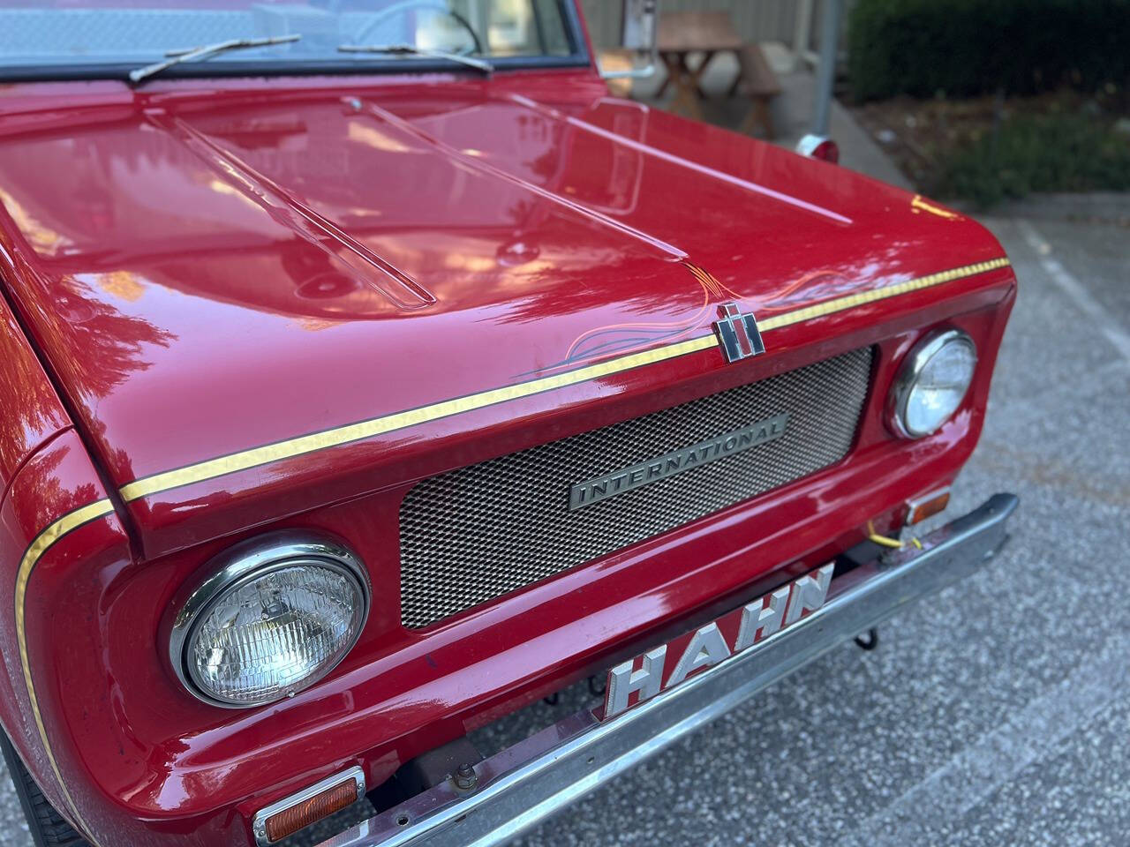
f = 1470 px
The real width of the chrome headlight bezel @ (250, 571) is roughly 0.21 meters.
